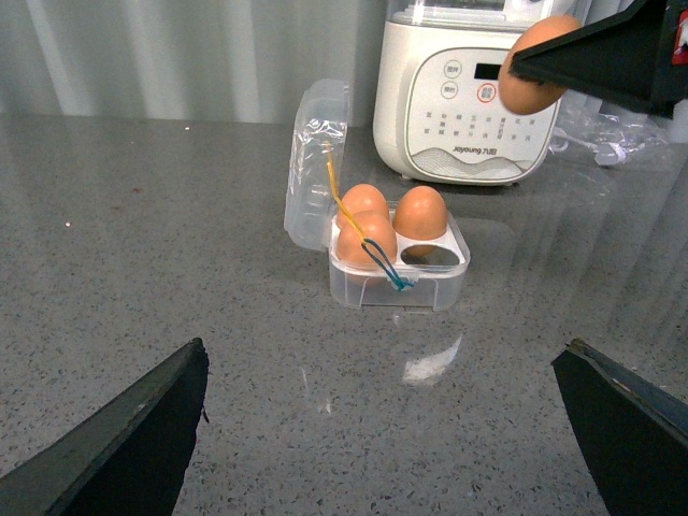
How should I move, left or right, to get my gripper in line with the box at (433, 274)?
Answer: Right!
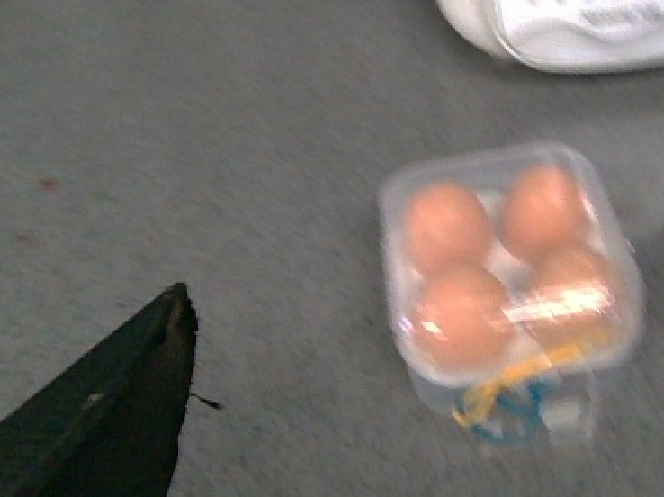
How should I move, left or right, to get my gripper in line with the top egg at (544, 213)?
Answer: Right!
